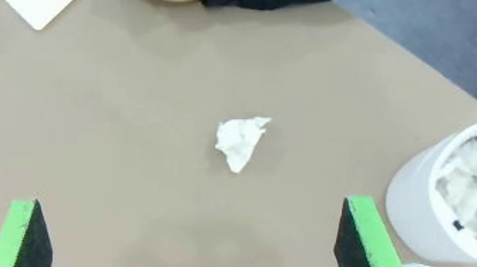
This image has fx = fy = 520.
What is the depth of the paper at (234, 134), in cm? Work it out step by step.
Physical span ≈ 4.9 cm
Opposite edges: (220, 126), (255, 147)
Apparent span = √((255 − 220)² + (147 − 126)²) = 41 px
Depth = focal length × physical span / apparent span = 520 × 4.9 / 41 = 62.1 cm
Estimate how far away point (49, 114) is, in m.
0.613
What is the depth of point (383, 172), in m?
0.615
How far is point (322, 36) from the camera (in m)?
0.666
